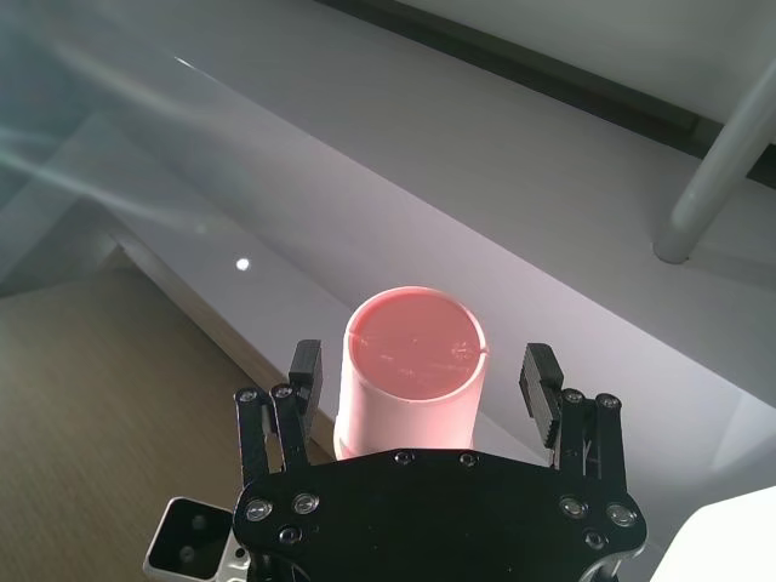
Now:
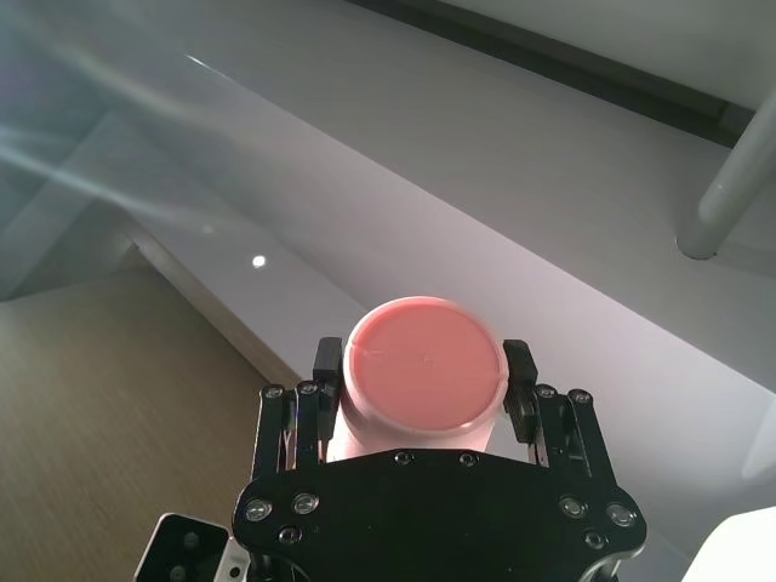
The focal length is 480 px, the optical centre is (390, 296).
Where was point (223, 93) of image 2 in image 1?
[214, 97]
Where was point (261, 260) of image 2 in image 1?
[245, 262]
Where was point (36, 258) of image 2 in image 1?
[18, 258]
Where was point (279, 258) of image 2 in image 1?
[264, 260]
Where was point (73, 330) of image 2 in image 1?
[56, 330]
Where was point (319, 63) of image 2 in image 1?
[309, 69]
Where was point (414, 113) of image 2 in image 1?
[402, 120]
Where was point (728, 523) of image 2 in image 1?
[699, 513]
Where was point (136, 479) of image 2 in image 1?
[122, 479]
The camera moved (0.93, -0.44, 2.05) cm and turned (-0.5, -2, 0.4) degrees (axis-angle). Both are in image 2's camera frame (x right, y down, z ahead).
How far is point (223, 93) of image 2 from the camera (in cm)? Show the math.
Match in image 1: (214, 97)
Lens distortion: small
Corrected for the turn = (214, 97) rotated by (0.5, 2, -0.4) degrees = (231, 96)
Parallax in x = 231 - 223 = 8 px, too small to triangulate
Depth ~ 100.2 cm
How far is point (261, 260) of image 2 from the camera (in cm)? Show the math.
Match in image 1: (245, 262)
Lens distortion: small
Corrected for the turn = (245, 262) rotated by (0.5, 2, -0.4) degrees = (263, 259)
Parallax in x = 263 - 261 = 2 px, too small to triangulate
Depth ~ 135.1 cm
